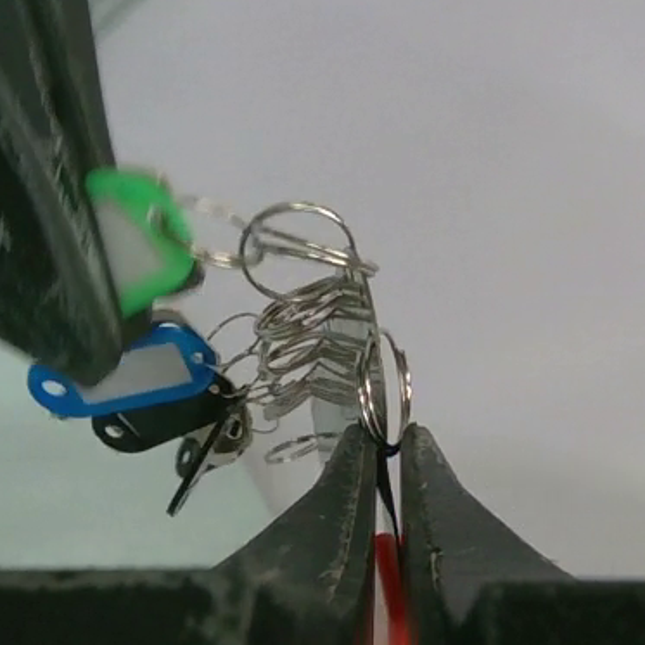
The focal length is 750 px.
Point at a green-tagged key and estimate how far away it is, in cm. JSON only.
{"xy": [146, 230], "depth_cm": 11.6}
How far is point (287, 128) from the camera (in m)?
0.720
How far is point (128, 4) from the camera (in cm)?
78.4
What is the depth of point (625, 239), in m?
0.602
